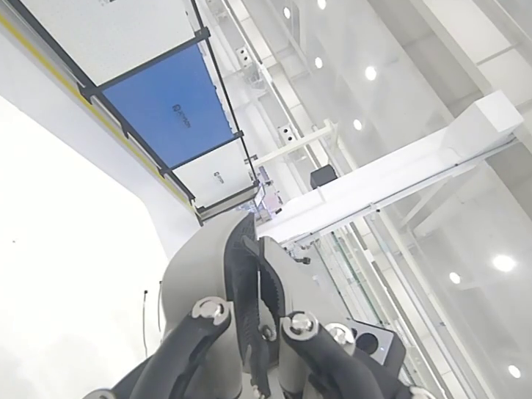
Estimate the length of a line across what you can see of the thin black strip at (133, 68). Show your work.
Actual size ≈ 83.8 cm
Edges: (83, 94), (208, 32)
Apparent size = √((208 − 83)² + (94 − 32)²) = 140 px
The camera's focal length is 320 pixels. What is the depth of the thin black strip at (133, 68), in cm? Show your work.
Distance = focal length × actual size / apparent size = 320 × 83.8 / 140 = 191.5 cm
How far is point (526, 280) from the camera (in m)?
3.225
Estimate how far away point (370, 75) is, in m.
4.099
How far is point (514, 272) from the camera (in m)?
3.307
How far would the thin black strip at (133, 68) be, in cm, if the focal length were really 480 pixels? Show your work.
Distance = focal length × actual size / apparent size = 480 × 83.8 / 140 = 287.3 cm
